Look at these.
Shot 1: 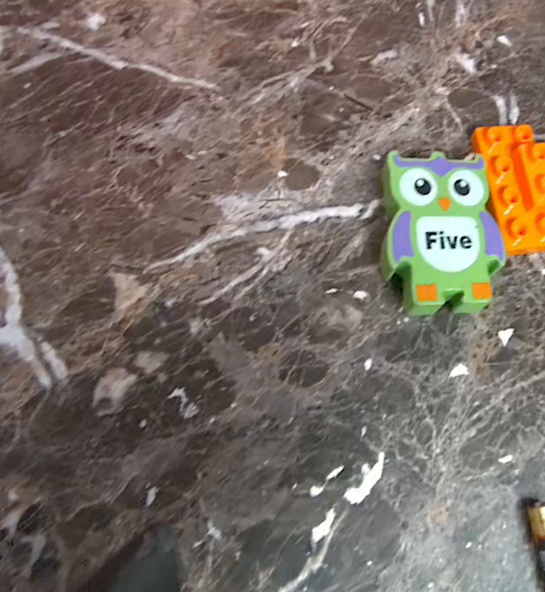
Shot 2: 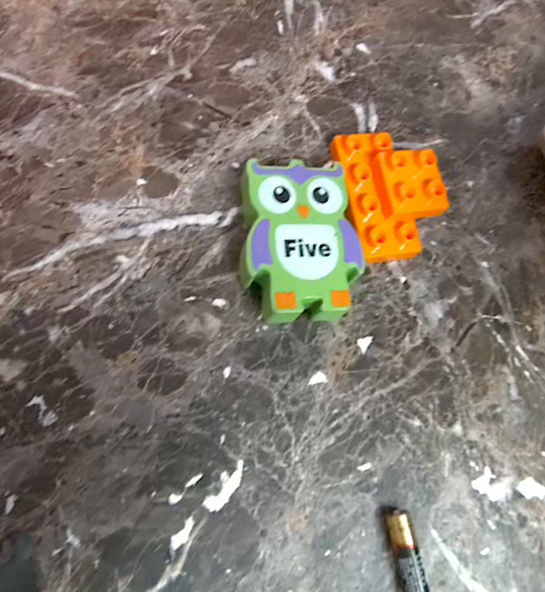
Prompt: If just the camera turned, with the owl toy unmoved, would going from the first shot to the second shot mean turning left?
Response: no

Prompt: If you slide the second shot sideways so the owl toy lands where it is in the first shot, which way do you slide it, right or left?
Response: right

